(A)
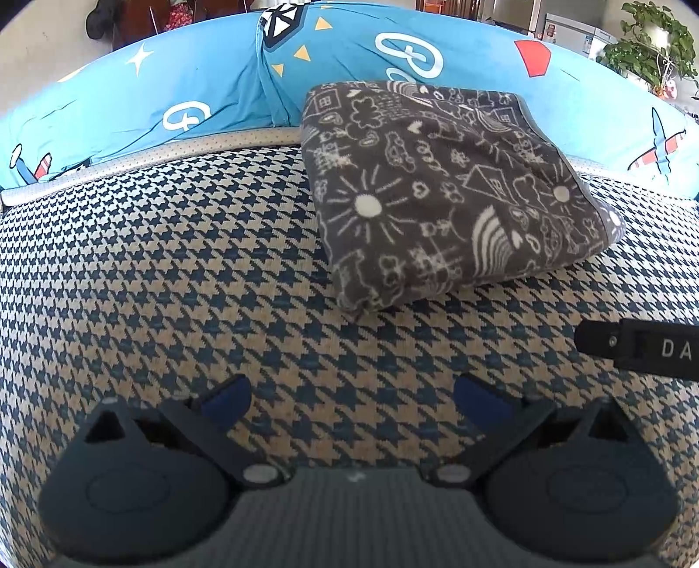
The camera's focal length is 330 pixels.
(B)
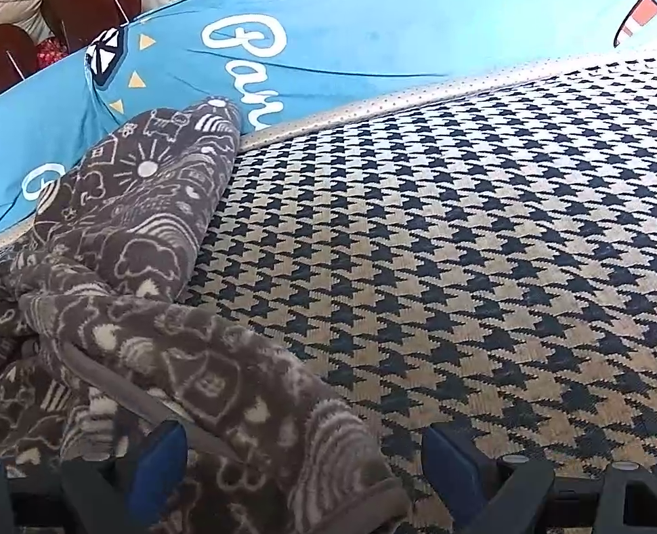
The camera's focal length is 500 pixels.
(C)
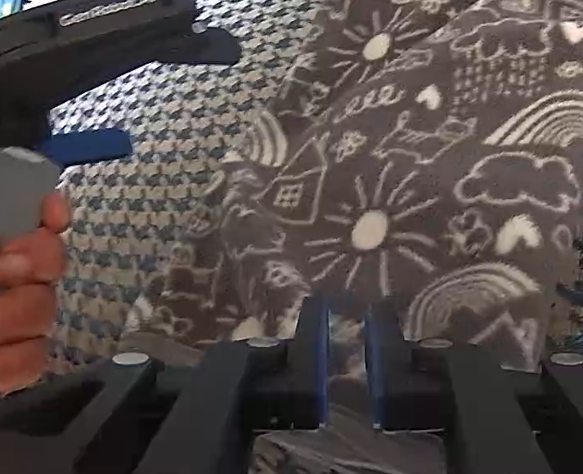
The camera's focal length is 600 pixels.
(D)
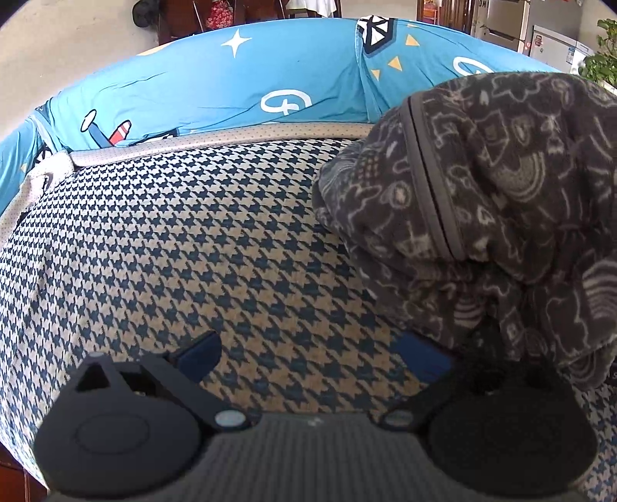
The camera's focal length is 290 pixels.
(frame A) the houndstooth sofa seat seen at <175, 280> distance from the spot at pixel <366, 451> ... 198 millimeters
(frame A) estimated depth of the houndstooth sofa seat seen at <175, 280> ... 239 millimeters
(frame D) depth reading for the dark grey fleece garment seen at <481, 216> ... 120 millimeters
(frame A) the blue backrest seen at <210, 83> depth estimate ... 316 millimeters
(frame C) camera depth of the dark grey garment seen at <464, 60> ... 242 millimeters
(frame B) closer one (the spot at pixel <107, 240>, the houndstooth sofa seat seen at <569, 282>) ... The houndstooth sofa seat seen at <569, 282>
